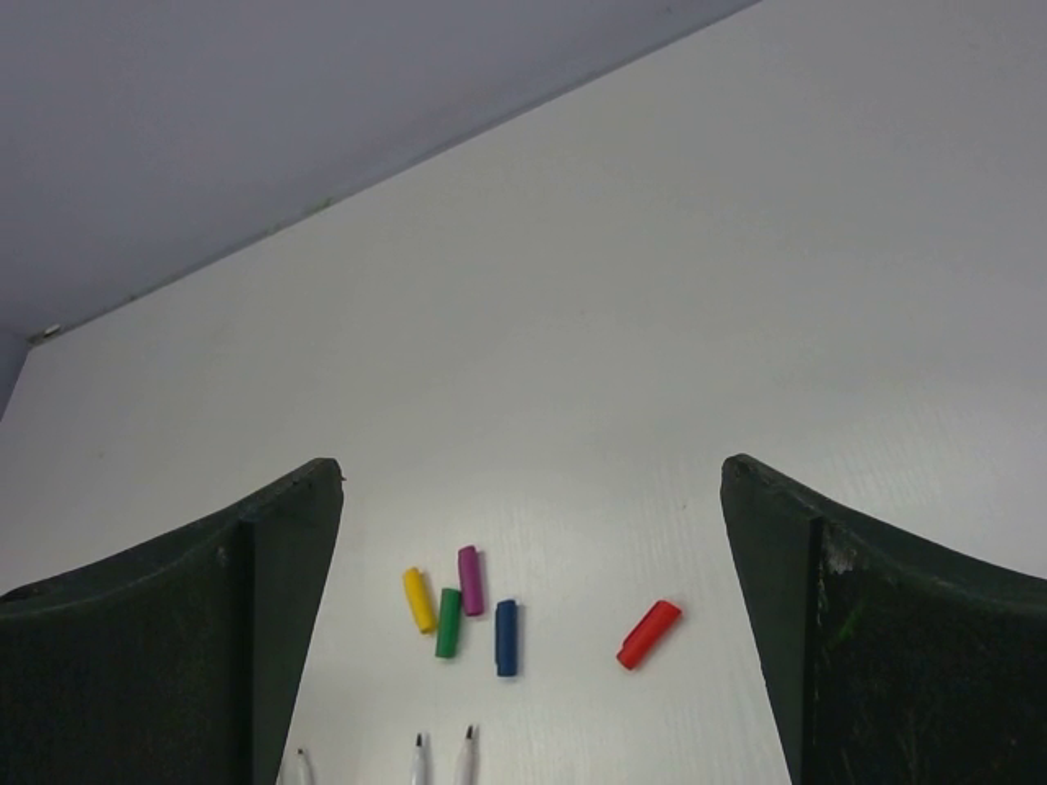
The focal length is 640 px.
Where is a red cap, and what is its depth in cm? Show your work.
Pixel: (648, 633)
Edge pixels: (620, 663), (671, 605)
Apparent size = √((671 - 620)² + (663 - 605)²) = 77 px
Real size ≈ 4.0 cm
Depth = focal length × real size / apparent size = 640 × 4.0 / 77 = 33.2 cm
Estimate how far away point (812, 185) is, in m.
0.419
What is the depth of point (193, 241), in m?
0.746
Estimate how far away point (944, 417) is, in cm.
32.4
